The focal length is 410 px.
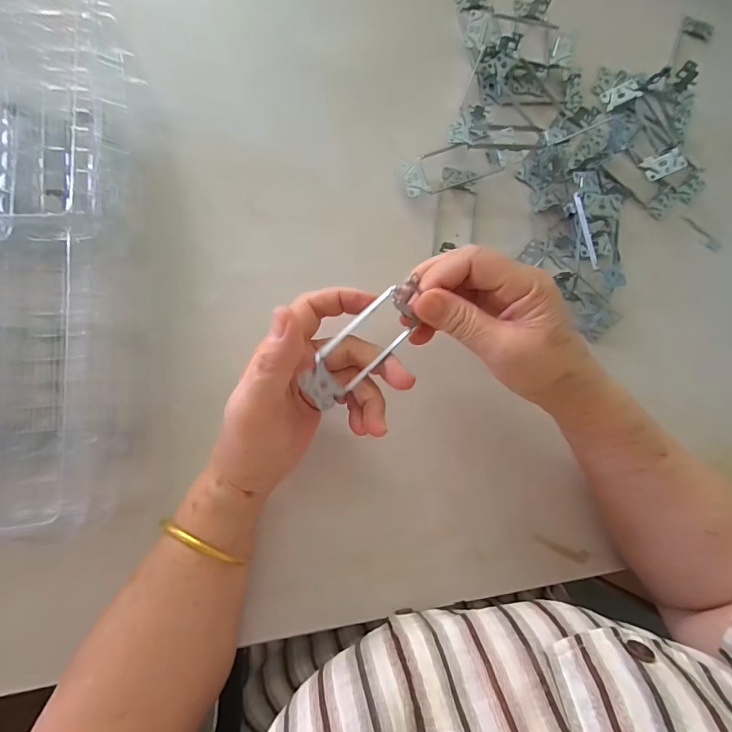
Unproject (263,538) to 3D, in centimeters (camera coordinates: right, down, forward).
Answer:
(-7.7, 13.0, 30.6)

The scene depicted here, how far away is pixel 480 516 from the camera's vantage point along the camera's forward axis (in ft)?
1.110

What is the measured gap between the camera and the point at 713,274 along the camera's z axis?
0.408m

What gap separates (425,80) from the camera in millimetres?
582

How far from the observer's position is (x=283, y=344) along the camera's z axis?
217 millimetres

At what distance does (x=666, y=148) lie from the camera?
387 millimetres

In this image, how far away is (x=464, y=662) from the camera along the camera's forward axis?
22.5 cm

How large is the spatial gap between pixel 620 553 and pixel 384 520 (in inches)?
7.68

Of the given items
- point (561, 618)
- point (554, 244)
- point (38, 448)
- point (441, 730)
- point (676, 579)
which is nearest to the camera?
point (441, 730)

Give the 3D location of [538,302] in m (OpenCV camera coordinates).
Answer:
(0.106, -0.039, 0.250)

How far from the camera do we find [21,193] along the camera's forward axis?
0.856 feet

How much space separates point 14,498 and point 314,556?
198 millimetres

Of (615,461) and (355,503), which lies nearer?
(615,461)

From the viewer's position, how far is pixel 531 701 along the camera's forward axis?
0.203 m

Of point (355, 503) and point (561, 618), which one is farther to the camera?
point (355, 503)

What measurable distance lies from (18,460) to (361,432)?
21.6cm

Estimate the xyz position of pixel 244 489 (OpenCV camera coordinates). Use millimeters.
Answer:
(-77, 79, 258)

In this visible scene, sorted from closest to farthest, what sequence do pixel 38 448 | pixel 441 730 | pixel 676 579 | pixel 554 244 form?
1. pixel 441 730
2. pixel 38 448
3. pixel 676 579
4. pixel 554 244

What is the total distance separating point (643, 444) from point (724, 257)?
0.260 m

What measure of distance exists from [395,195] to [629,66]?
28.1 centimetres

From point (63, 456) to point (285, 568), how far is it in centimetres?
17.3

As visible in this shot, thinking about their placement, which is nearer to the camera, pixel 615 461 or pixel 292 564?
pixel 615 461

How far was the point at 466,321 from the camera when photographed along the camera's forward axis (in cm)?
25.3
